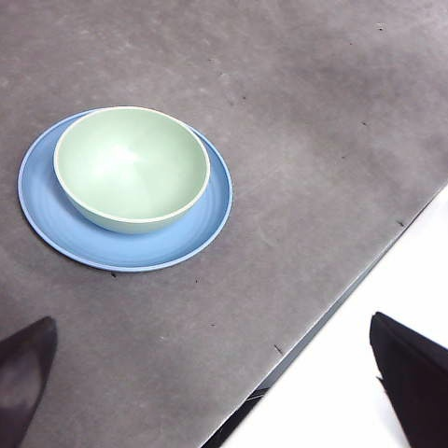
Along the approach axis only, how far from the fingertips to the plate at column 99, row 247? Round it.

10 inches in the pointing direction.

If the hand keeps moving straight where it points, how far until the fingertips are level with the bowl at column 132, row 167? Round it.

About 13 inches.

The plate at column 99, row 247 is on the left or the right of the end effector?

The answer is left.

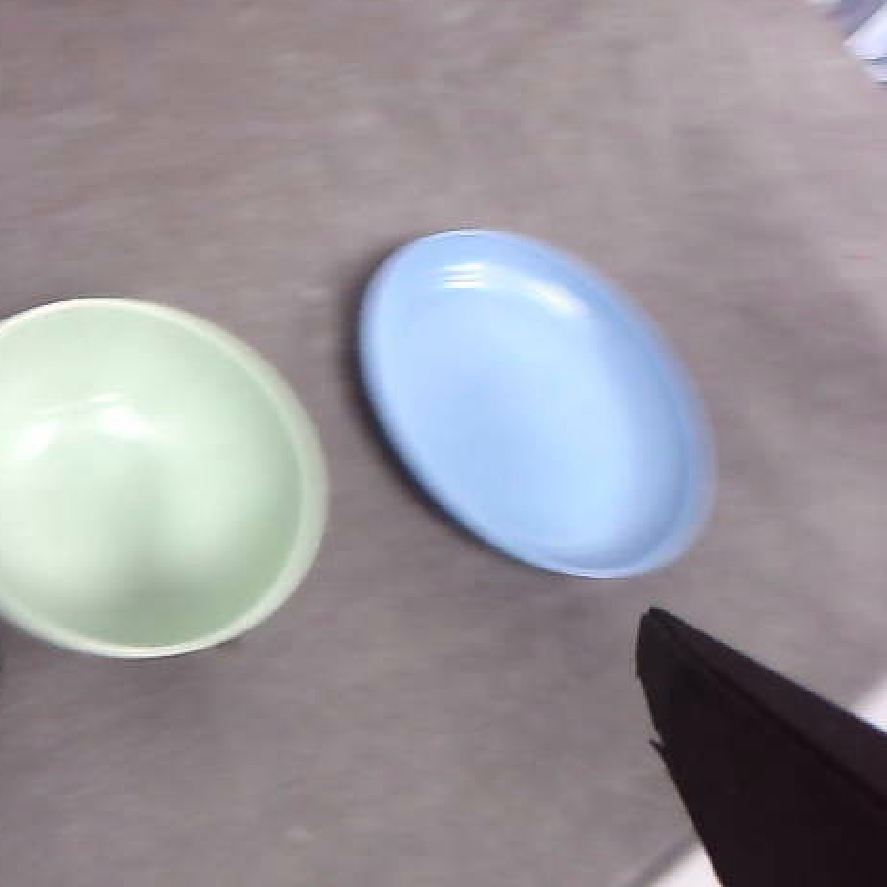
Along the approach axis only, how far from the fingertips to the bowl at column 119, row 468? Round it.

9 inches in the pointing direction.

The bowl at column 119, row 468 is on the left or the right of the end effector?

The answer is left.

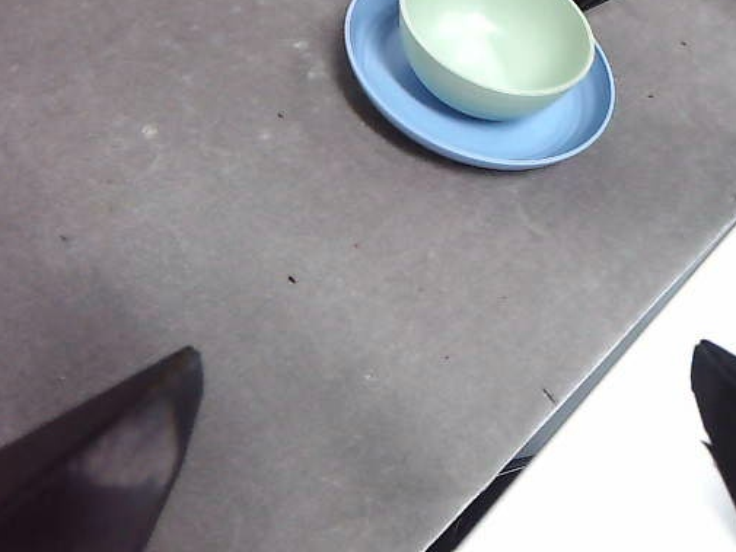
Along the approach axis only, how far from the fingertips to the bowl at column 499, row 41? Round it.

17 inches in the pointing direction.

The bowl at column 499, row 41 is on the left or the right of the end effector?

The answer is right.

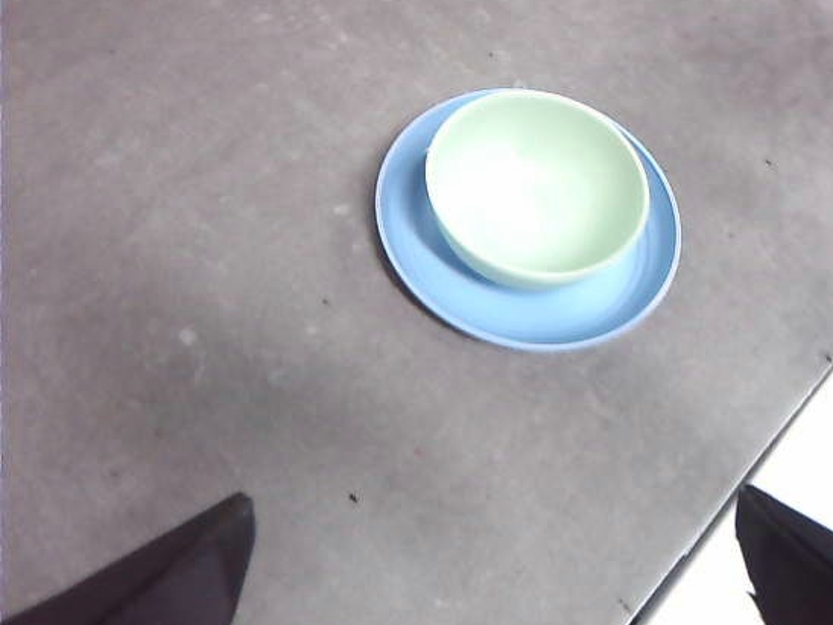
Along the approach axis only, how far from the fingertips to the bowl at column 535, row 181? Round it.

15 inches in the pointing direction.

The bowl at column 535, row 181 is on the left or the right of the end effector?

The answer is right.

